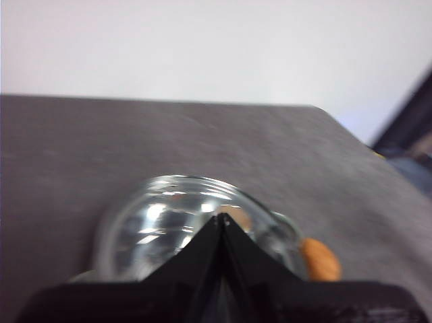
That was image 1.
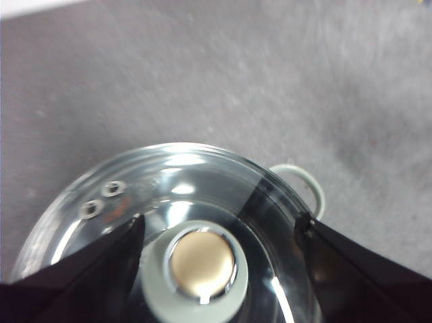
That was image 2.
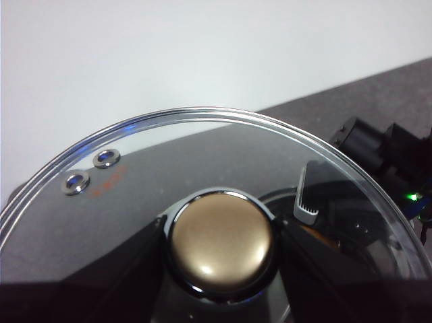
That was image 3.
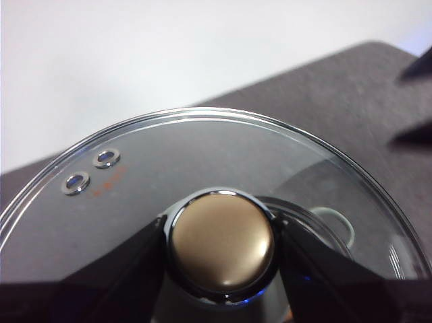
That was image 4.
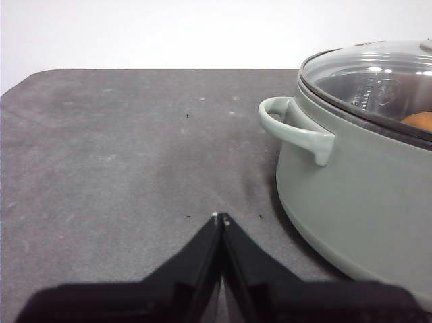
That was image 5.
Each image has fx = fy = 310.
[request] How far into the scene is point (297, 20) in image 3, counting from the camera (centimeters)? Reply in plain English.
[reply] 78.9 centimetres from the camera.
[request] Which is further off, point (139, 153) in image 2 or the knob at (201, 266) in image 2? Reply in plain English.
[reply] It's point (139, 153) in image 2.
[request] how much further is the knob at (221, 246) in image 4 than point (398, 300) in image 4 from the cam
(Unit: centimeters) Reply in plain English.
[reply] Roughly 5.7 centimetres farther from the camera.
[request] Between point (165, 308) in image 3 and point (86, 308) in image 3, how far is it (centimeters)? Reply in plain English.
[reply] Looks like 5.7 centimetres.
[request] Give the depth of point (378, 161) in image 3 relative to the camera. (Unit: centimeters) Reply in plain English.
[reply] Point (378, 161) in image 3 sits about 34.0 centimetres away.
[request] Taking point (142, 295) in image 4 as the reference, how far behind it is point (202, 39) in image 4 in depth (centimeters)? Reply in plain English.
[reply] Something like 65.4 centimetres.
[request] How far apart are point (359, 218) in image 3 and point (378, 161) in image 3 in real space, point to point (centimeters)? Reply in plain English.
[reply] 16.6 centimetres
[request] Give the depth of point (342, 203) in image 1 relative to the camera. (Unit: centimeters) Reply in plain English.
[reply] Somewhere near 74.5 centimetres.
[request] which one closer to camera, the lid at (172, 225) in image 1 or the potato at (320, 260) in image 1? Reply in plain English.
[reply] The lid.
